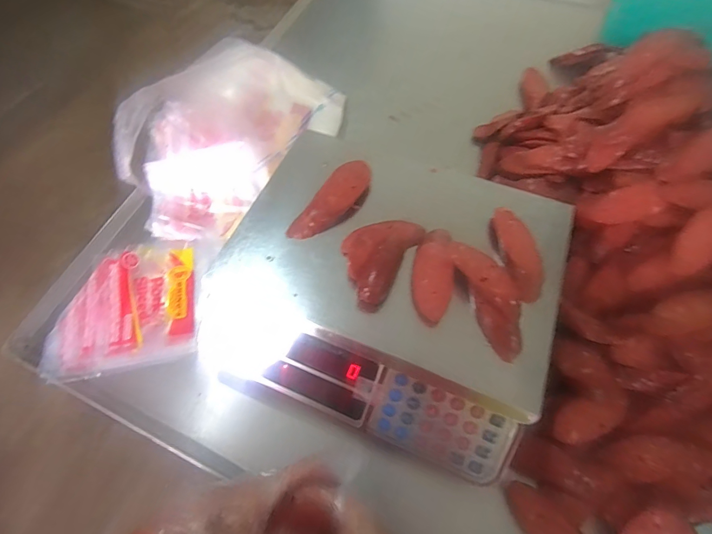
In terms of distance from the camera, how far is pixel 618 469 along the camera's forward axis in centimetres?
39.9

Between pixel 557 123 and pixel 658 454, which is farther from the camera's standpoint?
pixel 557 123

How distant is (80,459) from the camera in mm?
1165

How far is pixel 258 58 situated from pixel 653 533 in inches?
31.36

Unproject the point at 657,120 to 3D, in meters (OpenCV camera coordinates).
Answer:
(0.321, -0.156, 0.426)

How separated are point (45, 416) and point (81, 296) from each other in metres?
1.13

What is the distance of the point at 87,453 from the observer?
117.2 centimetres

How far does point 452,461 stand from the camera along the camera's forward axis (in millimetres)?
388

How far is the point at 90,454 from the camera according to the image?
46.01 inches

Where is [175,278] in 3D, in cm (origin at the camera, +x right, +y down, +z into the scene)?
(-25.5, 1.7, 51.9)

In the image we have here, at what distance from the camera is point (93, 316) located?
481 millimetres

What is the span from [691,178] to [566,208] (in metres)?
0.11

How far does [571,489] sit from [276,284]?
364 mm

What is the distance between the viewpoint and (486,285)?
375mm

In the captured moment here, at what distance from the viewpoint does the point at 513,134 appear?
60.3 centimetres

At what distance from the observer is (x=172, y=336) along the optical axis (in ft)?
1.57

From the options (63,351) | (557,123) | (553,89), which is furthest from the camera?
(553,89)

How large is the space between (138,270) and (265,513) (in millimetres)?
368

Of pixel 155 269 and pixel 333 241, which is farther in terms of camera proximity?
pixel 155 269

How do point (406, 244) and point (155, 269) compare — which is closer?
point (406, 244)

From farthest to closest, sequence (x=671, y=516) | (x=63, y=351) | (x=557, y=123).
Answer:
(x=557, y=123) > (x=63, y=351) > (x=671, y=516)

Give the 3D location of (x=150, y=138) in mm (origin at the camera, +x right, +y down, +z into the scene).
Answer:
(-323, -200, 571)

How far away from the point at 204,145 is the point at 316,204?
240mm
